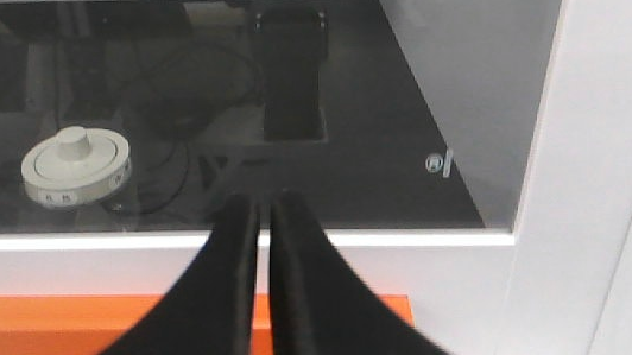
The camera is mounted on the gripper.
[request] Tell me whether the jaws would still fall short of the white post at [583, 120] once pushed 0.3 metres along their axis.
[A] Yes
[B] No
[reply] [B] No
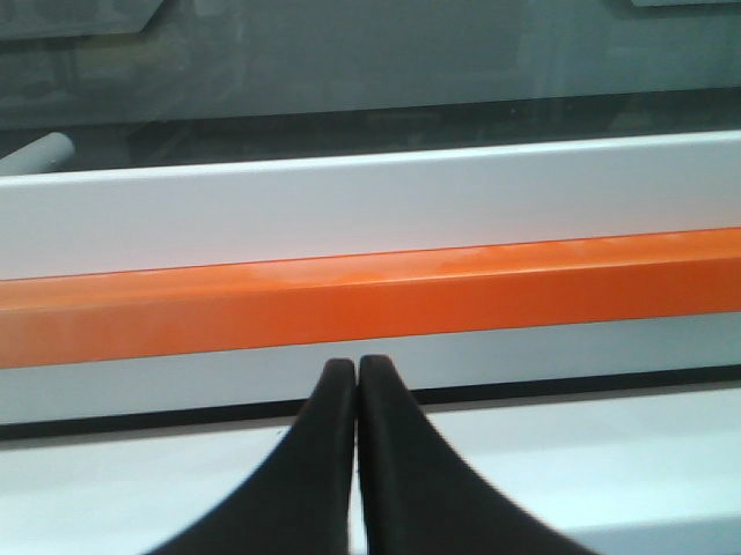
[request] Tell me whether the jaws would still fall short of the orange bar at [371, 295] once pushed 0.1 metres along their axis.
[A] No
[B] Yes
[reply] [A] No
